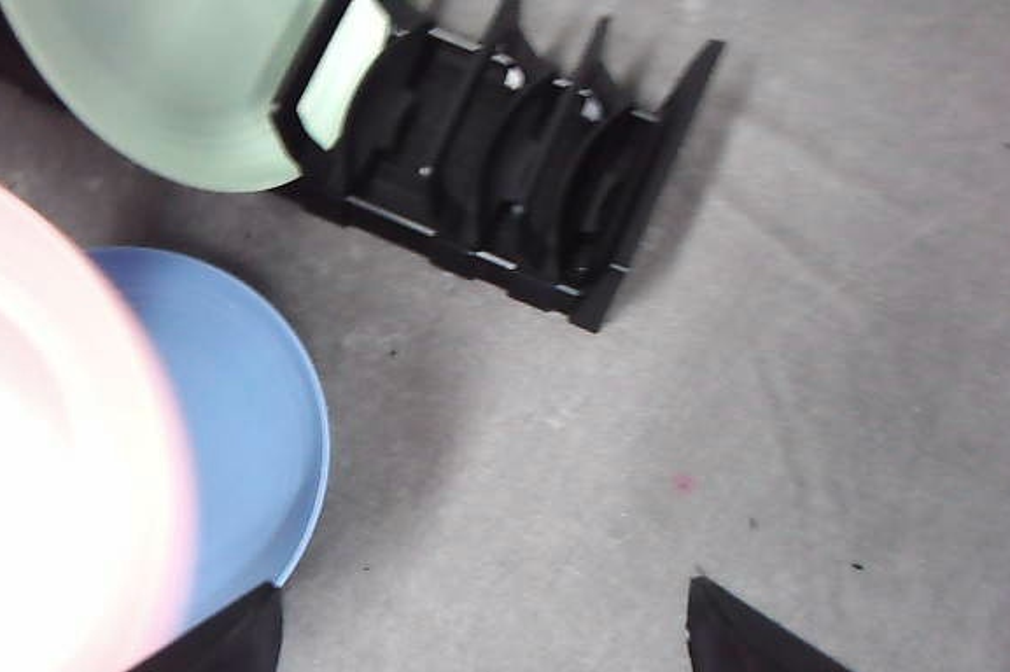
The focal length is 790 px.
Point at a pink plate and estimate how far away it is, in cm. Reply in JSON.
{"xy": [53, 494], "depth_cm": 24.3}
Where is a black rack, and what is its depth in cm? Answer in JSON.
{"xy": [512, 170], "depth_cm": 39.8}
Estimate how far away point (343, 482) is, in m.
0.383
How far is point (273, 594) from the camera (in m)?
0.119
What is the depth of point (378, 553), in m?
0.376
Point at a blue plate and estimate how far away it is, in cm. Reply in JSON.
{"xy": [244, 377], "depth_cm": 38.4}
